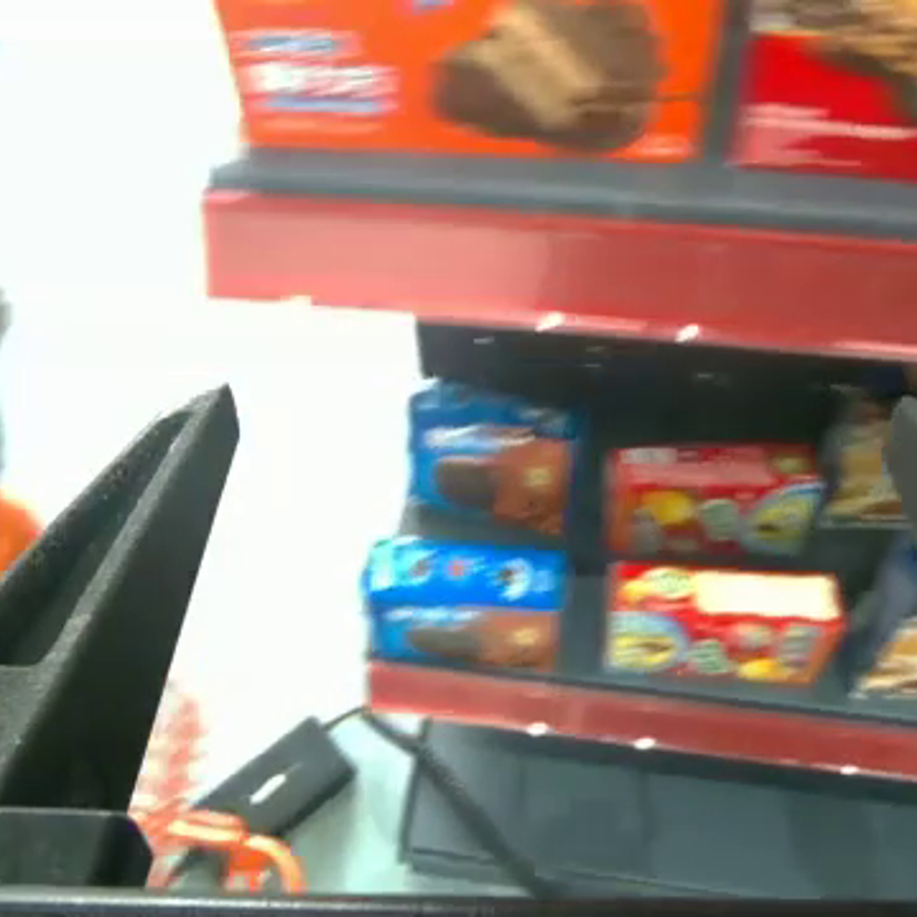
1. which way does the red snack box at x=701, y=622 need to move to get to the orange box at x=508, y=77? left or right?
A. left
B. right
A
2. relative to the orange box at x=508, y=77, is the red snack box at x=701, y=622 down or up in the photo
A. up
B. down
B
